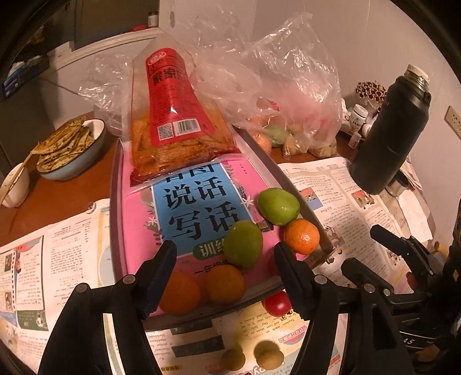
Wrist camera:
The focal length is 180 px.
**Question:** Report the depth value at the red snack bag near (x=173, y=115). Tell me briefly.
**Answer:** The camera is 21.8 cm from the red snack bag near (x=173, y=115).

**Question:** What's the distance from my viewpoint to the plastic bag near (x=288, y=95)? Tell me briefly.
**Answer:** 23.7 cm.

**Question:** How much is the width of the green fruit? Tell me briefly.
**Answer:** Roughly 3.9 cm.

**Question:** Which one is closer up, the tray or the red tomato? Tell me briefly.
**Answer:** That would be the red tomato.

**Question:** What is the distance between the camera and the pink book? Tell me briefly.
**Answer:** Estimated at 20.3 cm.

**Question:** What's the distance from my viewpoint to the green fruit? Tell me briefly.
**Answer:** That's 16.1 cm.

